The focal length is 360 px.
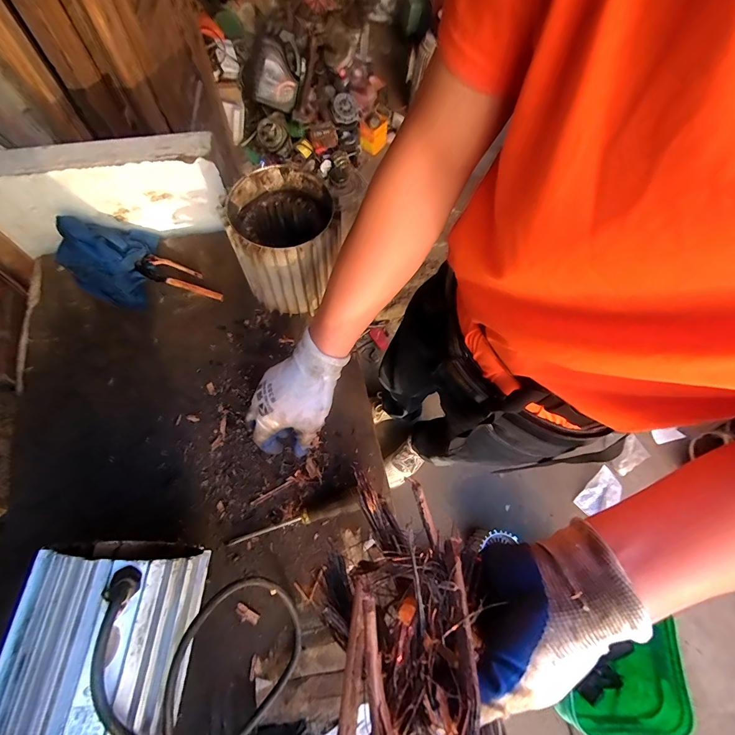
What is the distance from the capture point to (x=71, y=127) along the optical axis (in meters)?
0.62

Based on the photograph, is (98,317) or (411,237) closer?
(411,237)

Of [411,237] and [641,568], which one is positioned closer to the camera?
[641,568]

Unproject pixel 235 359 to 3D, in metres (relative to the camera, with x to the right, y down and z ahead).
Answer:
(-0.194, -0.011, 0.526)

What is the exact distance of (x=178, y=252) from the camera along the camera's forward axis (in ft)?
1.85

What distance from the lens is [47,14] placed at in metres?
0.50

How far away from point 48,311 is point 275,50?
1043 millimetres

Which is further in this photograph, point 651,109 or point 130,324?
point 130,324

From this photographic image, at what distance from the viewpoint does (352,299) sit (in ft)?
1.23

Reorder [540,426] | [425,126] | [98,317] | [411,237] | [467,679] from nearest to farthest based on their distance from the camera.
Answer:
[467,679] → [425,126] → [411,237] → [540,426] → [98,317]

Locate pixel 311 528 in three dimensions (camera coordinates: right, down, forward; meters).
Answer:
(-0.071, 0.202, 0.447)

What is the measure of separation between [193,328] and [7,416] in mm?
384

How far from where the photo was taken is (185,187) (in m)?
0.54

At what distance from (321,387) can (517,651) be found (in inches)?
10.62

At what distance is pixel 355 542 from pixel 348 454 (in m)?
0.11

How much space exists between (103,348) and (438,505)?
103.6cm

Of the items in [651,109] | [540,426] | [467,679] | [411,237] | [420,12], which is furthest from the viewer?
[420,12]

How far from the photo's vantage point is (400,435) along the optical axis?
4.248 feet

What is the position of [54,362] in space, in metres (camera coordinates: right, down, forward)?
(-0.424, -0.007, 0.482)

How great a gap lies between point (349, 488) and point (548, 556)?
0.852ft

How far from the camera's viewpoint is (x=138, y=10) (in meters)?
0.61

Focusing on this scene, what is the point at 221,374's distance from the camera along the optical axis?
51.5cm

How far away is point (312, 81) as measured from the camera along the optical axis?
3.902ft
